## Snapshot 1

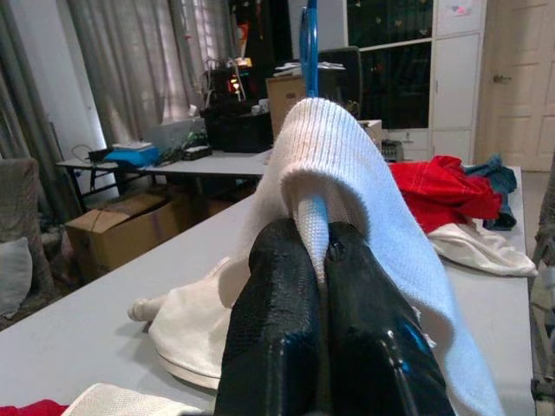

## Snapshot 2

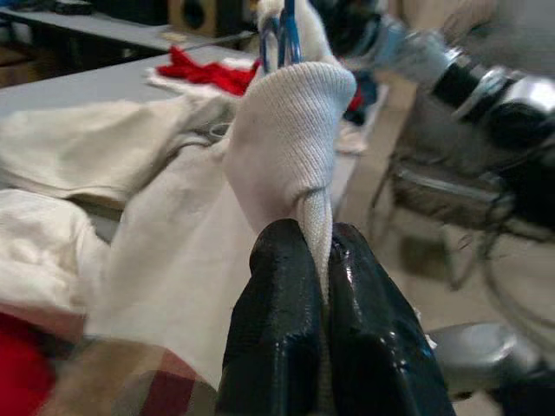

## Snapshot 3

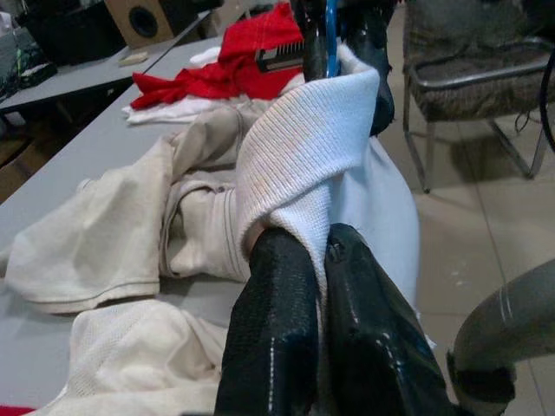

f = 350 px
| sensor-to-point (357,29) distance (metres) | 0.171 |
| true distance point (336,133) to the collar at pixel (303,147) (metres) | 0.010 |
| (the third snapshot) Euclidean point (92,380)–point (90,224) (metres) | 0.180 |
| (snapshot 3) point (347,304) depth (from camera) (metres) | 0.063 |
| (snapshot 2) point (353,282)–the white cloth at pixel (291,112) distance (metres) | 0.043 |
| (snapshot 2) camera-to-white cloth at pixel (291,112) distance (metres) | 0.084 |
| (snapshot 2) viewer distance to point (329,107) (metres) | 0.087 |
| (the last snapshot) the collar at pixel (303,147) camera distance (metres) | 0.083 |
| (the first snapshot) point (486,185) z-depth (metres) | 0.632 |
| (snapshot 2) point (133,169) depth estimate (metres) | 0.411 |
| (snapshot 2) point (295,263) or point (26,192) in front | point (295,263) |
